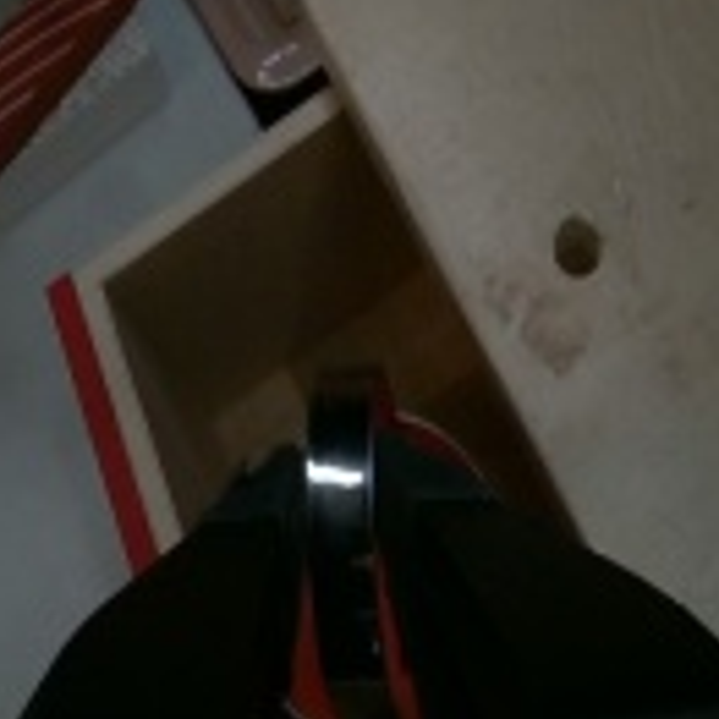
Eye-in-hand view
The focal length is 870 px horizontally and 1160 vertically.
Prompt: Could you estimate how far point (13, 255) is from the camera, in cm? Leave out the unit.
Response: 28.1

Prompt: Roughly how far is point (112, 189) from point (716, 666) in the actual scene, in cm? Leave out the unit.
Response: 24.3

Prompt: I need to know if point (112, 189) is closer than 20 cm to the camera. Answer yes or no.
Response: No

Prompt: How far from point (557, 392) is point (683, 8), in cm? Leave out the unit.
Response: 6.1

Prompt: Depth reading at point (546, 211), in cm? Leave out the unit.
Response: 15.8

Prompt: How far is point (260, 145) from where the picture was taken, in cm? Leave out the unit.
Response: 17.7

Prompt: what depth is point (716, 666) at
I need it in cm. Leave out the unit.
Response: 7.9

